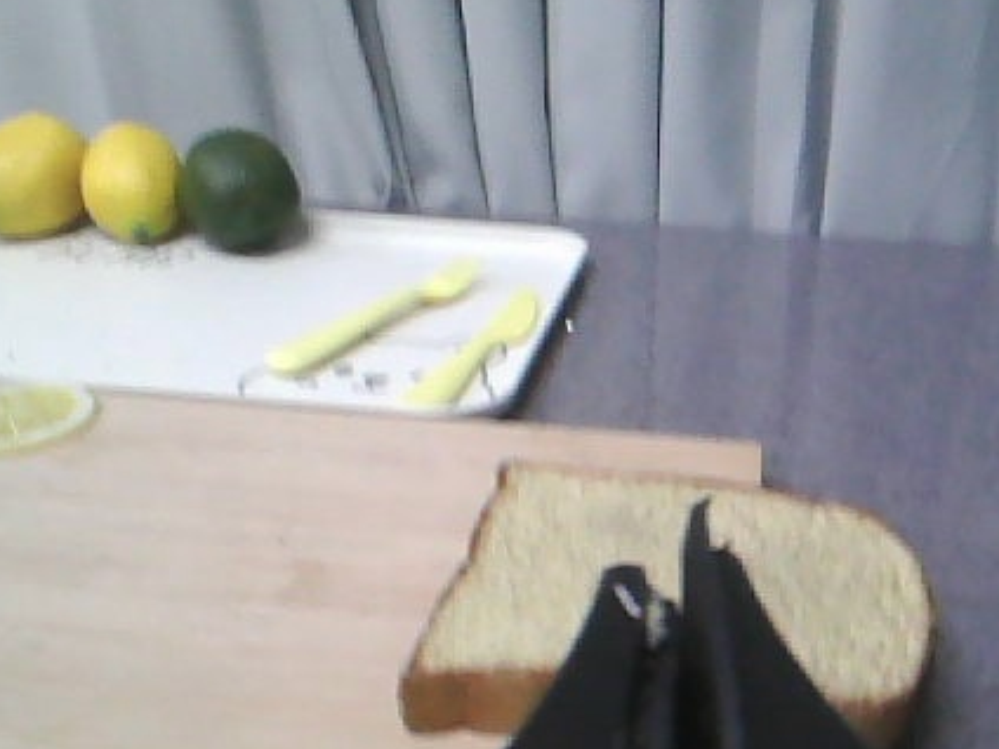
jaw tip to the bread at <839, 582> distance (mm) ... 238
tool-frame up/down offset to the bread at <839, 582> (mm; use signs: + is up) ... -120
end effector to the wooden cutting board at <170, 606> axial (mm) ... 202
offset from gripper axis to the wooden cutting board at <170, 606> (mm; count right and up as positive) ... (-150, -131)
